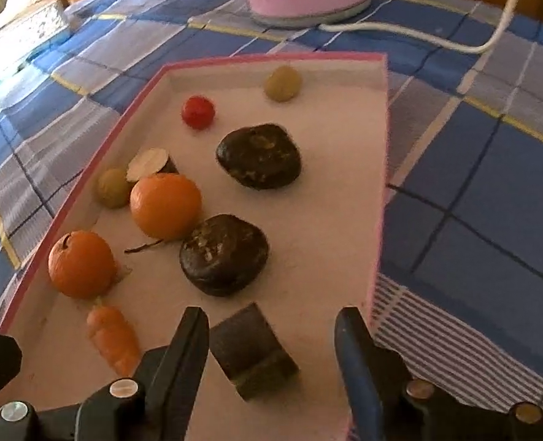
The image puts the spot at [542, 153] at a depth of 21 cm.
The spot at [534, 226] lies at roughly 18 cm from the camera.
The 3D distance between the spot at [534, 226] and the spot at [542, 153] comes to 7 cm.
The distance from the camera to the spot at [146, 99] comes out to 29 cm.
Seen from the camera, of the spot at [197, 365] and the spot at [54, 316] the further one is the spot at [54, 316].
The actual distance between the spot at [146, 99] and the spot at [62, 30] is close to 47 cm.
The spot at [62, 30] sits 56 cm from the camera.
